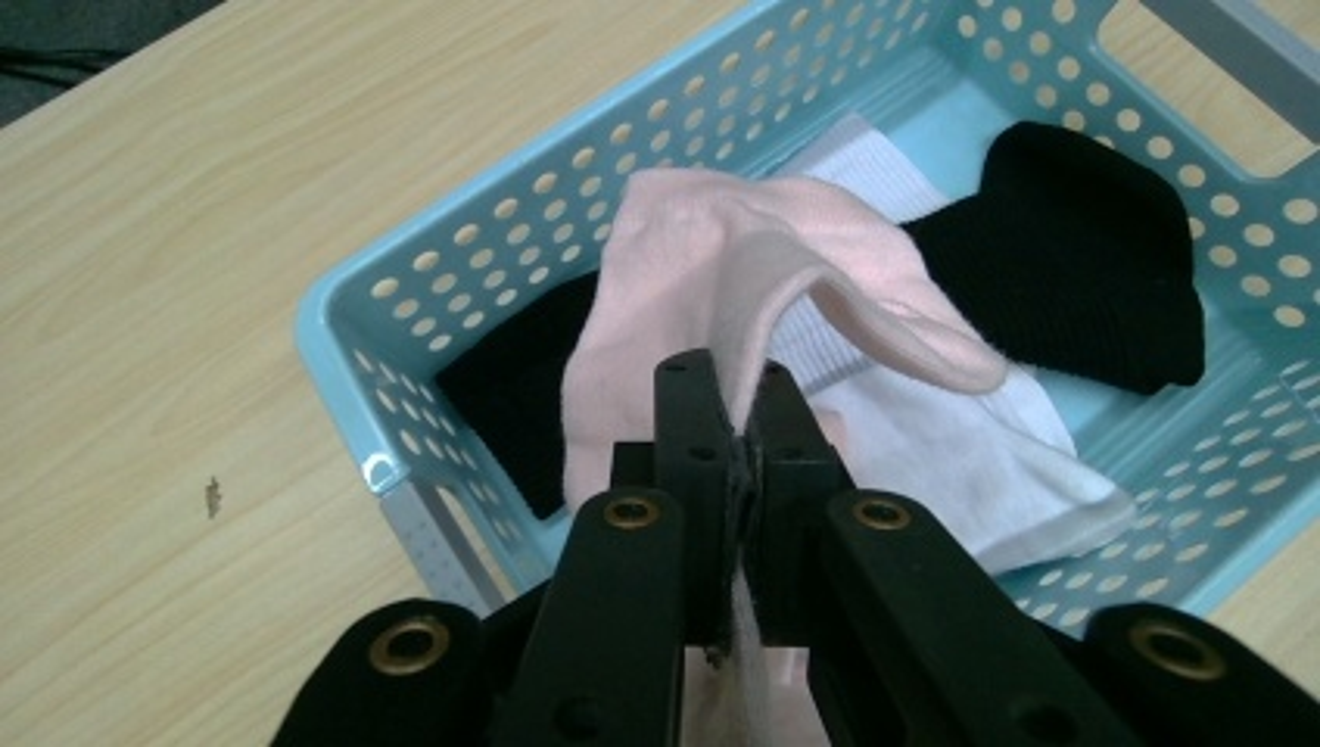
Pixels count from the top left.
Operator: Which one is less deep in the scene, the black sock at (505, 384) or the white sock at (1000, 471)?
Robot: the white sock
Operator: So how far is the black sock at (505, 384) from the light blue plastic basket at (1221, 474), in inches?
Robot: 9.4 inches
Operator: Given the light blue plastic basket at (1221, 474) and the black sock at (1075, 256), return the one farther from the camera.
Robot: the black sock
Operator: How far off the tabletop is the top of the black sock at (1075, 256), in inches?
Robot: 1.2 inches
